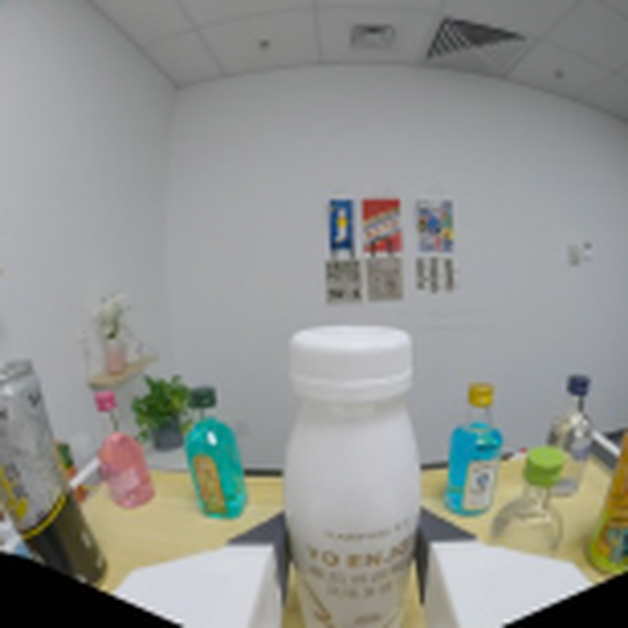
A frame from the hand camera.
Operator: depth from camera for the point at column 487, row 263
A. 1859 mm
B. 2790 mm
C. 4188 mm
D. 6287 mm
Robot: A
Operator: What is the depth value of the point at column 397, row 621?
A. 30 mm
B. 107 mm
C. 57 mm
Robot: B
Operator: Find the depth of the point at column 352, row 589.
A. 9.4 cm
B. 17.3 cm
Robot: A
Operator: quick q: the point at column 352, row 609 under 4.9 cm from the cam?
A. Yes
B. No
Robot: B
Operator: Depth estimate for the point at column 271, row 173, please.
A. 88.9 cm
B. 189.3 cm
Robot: B
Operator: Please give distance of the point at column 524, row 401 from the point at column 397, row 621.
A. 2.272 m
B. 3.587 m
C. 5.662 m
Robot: A
